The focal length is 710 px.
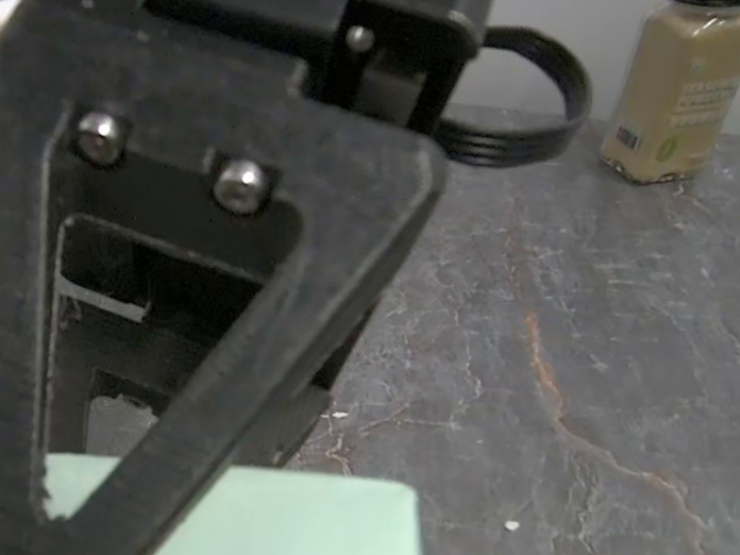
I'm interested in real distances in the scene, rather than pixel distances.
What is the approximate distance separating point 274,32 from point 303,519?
0.210 ft

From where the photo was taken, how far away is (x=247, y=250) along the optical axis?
4.24 inches

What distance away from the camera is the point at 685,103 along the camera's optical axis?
0.48 metres

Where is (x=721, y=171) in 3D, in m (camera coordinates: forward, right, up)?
(0.533, 0.196, 0.055)

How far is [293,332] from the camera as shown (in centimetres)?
9.4

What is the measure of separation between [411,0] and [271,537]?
0.07m

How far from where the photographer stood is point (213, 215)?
104 millimetres

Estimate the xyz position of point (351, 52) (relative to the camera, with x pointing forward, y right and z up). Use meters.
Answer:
(0.118, -0.004, 0.032)

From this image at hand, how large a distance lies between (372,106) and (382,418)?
0.22 metres

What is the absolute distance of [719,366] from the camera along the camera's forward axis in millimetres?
379

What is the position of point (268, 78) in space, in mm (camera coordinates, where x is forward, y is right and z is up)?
(104, -15, 26)

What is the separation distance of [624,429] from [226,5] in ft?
0.91

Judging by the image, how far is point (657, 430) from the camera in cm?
34.0

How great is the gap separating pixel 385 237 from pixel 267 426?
0.03 m

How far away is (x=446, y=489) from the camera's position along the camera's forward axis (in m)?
0.30

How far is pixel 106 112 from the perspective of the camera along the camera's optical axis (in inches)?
3.84

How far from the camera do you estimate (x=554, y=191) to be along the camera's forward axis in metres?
0.50
